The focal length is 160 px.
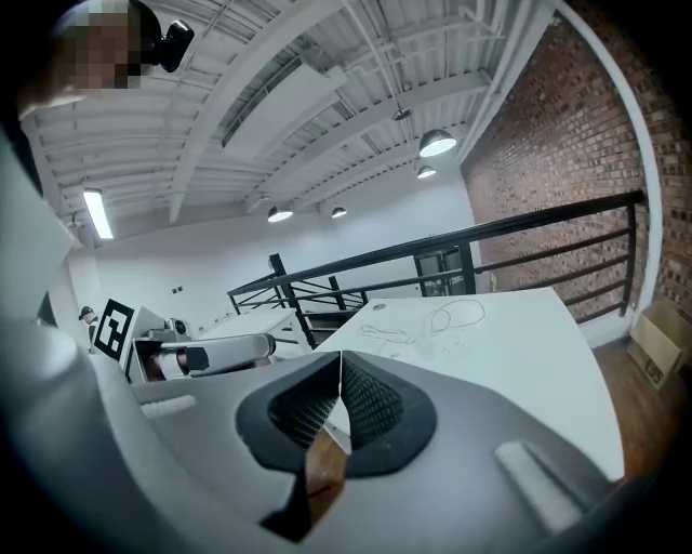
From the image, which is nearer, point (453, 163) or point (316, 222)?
point (453, 163)

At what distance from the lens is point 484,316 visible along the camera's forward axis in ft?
1.335

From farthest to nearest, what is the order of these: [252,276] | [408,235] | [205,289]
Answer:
1. [408,235]
2. [252,276]
3. [205,289]

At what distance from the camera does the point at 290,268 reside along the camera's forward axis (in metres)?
4.818

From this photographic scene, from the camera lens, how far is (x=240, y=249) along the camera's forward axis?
3559 mm

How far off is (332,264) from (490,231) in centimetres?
99.3

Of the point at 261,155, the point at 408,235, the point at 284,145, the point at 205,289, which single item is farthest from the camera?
the point at 408,235

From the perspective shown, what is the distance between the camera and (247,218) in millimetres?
3759

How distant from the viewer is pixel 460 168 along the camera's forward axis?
157.63 inches

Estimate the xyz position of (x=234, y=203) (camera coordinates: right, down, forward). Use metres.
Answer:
(-2.758, -1.697, 3.447)

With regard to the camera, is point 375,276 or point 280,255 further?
point 375,276

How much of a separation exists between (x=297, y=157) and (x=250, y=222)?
2.185 m

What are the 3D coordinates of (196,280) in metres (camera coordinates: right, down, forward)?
(-2.998, 0.184, 2.621)

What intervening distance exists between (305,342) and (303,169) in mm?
3026

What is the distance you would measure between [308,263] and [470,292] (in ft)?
16.942

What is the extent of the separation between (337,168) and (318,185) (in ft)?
3.233

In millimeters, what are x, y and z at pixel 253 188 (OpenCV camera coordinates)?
(-2133, -1950, 3296)

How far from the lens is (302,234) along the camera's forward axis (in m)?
5.478

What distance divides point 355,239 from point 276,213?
3902mm

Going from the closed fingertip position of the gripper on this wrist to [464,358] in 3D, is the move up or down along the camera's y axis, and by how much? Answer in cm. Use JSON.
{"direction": "down", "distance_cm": 15.3}

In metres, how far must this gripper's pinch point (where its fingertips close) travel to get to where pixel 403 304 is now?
0.666

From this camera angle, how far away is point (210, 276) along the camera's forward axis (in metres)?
2.882

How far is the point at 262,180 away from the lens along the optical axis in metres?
3.082

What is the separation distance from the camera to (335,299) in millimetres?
4771

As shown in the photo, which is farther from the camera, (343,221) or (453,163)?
(343,221)

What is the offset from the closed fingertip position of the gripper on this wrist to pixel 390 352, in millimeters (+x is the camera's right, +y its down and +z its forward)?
(143, 182, 331)

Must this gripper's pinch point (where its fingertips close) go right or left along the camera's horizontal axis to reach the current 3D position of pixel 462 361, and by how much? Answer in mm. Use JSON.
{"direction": "right", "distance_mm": 282}
